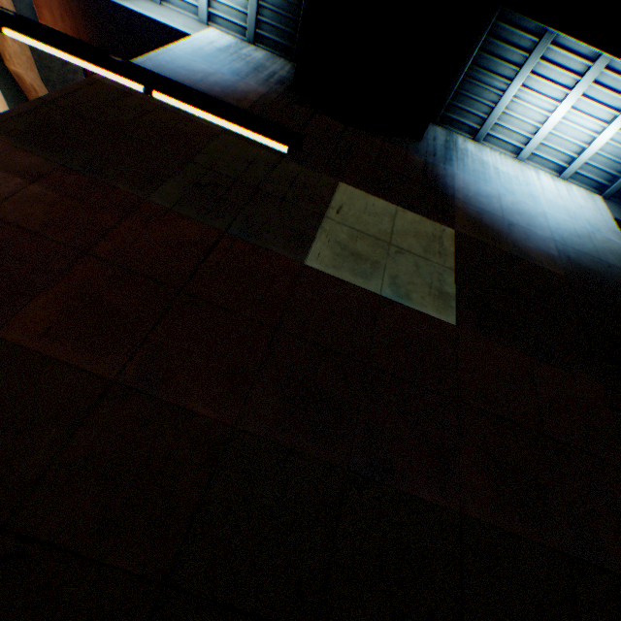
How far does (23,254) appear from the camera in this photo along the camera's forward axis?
4289mm

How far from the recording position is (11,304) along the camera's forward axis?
3.88m

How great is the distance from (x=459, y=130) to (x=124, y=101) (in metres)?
10.9

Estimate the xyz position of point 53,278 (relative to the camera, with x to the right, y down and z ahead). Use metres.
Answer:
(-3.48, -0.43, 4.21)

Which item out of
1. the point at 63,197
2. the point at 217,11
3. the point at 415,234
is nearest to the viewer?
the point at 63,197

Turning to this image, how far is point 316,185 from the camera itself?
7.09 metres

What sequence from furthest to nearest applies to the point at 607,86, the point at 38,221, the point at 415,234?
the point at 607,86 → the point at 415,234 → the point at 38,221

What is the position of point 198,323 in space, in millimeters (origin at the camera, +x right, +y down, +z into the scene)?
(-1586, 185, 4395)

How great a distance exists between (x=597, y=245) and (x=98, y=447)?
41.3ft

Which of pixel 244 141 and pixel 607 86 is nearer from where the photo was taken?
pixel 244 141

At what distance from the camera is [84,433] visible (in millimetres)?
3328

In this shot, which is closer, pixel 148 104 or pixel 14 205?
pixel 14 205

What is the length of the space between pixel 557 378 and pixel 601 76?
33.4 feet

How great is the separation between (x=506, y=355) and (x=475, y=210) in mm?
4600

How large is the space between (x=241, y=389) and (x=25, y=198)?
455 centimetres

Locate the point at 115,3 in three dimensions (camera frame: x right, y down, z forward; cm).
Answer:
(-631, -997, 1008)

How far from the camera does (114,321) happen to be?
4.10m

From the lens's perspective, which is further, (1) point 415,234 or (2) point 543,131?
(2) point 543,131

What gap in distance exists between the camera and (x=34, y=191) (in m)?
4.94

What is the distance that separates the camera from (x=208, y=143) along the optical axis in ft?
22.7

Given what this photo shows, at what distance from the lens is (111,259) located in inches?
181

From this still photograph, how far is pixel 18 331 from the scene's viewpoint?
12.2 ft

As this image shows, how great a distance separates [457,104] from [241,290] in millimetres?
11015
